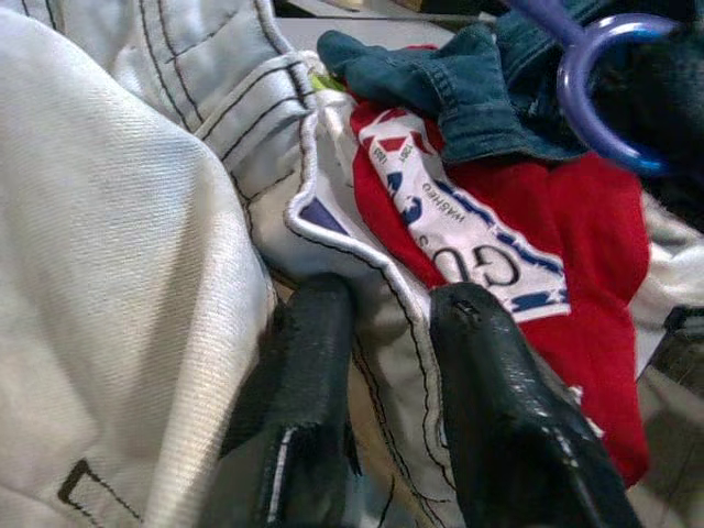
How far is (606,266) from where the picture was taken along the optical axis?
298 mm

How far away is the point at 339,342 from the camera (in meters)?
0.07

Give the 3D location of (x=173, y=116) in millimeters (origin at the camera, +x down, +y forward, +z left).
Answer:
(-37, 111, 45)

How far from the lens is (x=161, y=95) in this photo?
0.11m

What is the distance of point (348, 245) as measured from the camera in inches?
3.41

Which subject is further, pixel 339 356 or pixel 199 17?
pixel 199 17

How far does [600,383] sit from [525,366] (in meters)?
0.21

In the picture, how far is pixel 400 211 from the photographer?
31.1 centimetres

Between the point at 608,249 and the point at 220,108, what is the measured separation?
0.940ft

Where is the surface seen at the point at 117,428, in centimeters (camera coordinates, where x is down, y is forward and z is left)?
(3.2, 8.6, 4.6)

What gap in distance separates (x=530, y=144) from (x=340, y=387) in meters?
0.29

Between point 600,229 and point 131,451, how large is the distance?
318mm

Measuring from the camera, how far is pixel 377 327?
9.5 centimetres

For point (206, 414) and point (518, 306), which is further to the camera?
point (518, 306)

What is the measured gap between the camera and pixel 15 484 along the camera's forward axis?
0.10 meters

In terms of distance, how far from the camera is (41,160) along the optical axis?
3.67 inches

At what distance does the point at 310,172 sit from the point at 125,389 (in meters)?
0.06

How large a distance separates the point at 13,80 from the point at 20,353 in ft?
0.19

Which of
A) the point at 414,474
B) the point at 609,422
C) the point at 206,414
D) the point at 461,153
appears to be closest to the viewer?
the point at 206,414

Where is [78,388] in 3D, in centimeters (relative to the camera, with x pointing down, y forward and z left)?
(2.6, 9.2, 5.7)

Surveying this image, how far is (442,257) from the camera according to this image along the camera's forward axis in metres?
0.29

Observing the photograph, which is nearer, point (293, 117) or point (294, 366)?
point (294, 366)

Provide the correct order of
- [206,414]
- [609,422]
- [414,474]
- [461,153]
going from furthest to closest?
1. [461,153]
2. [609,422]
3. [414,474]
4. [206,414]
